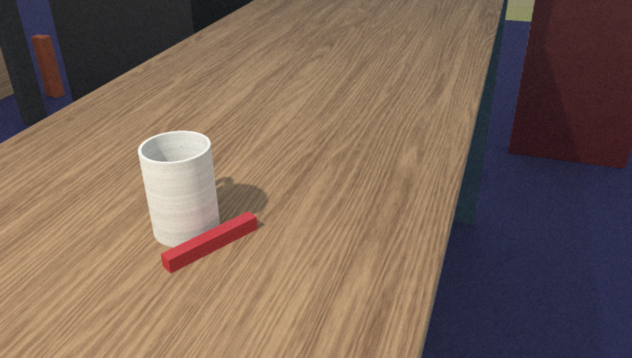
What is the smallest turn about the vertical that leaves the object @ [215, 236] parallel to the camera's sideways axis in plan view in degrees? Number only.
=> 43
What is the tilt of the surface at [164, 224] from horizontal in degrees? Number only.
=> 90
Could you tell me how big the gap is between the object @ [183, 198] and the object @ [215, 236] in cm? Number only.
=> 0.5
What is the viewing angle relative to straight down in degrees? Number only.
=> 60
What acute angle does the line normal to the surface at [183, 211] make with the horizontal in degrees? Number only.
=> 0
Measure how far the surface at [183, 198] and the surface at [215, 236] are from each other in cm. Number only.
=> 5.3
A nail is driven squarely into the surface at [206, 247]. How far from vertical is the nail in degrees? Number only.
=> 90
